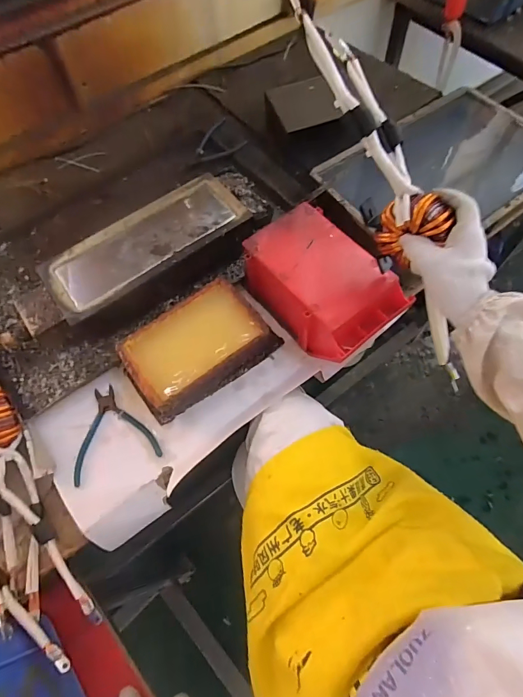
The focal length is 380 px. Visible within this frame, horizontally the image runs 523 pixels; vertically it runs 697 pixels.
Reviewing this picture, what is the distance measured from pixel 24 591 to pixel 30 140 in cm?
91.9

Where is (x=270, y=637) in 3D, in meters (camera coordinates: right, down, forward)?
(0.010, 0.331, 0.441)

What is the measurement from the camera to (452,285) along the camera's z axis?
40.3 cm

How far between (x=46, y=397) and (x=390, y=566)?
56.1cm

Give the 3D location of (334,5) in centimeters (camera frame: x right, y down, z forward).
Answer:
(21.3, -100.5, 109.0)

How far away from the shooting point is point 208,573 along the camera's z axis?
112.9 cm

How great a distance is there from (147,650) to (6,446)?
0.67m

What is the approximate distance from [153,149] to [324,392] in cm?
85.8

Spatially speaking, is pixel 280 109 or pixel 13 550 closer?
pixel 13 550

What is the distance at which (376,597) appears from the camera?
41.1cm

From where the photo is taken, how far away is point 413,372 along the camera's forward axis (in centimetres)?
148.8

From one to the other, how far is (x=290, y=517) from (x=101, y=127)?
100.1 centimetres

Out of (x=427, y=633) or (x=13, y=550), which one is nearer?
(x=427, y=633)

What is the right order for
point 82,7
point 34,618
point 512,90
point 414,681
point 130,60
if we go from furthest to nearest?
point 512,90 → point 130,60 → point 82,7 → point 34,618 → point 414,681

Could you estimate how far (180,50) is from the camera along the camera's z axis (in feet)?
3.16

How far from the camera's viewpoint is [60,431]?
0.59 meters

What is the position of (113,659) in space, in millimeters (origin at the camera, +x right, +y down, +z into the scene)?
(-205, 430, 540)

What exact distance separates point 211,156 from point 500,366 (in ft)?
2.37

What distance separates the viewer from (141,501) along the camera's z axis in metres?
0.56

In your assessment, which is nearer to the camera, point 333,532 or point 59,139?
point 333,532

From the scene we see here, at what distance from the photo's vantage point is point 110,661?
0.54 m

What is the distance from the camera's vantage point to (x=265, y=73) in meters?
0.96

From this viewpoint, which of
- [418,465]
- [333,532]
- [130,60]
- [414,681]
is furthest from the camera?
[418,465]
